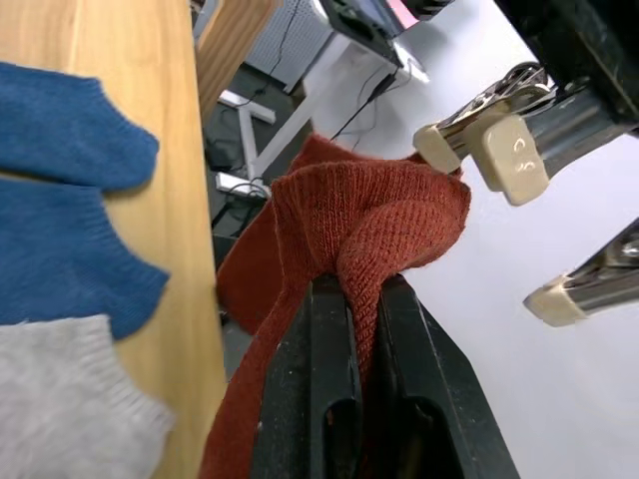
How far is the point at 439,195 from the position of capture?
0.353ft

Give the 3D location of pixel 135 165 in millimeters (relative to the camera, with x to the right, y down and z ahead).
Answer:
(-132, -51, 275)

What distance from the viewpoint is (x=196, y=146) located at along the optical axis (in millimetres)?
333

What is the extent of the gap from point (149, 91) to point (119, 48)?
0.177 ft

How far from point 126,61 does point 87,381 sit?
0.923ft

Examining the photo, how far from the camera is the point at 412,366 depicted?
6.3cm

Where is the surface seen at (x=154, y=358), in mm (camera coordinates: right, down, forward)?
(-94, 69, 218)

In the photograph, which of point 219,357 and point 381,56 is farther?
point 381,56

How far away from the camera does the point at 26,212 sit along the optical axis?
0.211 metres

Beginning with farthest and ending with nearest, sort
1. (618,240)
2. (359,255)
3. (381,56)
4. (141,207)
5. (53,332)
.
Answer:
1. (381,56)
2. (141,207)
3. (53,332)
4. (618,240)
5. (359,255)

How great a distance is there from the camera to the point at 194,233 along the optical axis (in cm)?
28.5

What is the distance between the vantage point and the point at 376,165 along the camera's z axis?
10.2 cm

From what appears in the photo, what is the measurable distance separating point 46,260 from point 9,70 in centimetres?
13.5

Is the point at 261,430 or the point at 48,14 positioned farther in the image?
the point at 48,14

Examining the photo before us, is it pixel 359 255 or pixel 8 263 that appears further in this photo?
pixel 8 263

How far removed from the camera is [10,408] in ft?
0.540

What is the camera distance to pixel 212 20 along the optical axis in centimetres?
40.5

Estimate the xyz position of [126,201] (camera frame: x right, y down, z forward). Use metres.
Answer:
(-0.131, -0.024, 0.260)

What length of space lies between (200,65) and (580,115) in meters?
0.424

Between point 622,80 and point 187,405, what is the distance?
23.4 cm

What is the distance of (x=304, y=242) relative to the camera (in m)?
0.104

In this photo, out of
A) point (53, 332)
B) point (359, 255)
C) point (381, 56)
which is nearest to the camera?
point (359, 255)
